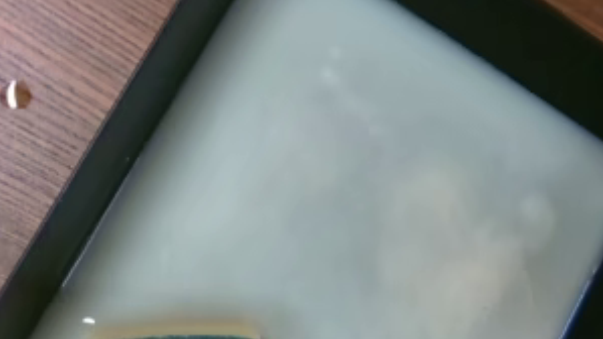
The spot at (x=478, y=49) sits 251 mm from the camera.
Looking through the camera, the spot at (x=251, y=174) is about 234 mm away.
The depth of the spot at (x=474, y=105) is 253 mm.
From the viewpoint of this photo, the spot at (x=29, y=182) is 223 mm away.
